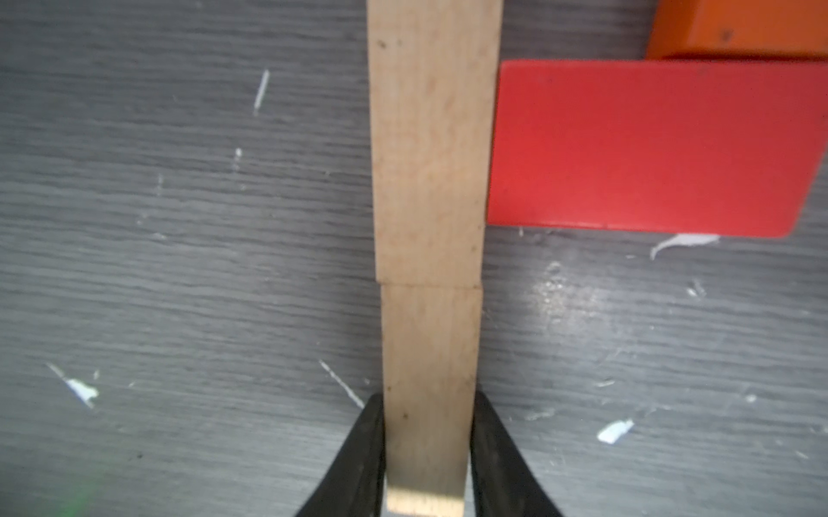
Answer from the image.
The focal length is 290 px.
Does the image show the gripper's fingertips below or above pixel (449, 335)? below
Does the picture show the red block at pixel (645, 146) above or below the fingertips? above
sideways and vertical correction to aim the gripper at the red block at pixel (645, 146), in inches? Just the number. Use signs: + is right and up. (+1.7, +3.1)
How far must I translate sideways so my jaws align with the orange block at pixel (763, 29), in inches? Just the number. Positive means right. +2.3
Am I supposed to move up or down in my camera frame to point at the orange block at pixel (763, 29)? up
